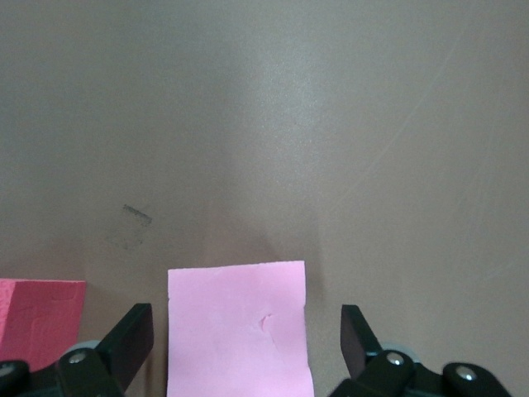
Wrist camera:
How far is it from the fingertips to the pink block @ 237,338, in cm? Format: JSON
Answer: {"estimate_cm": 1.5}
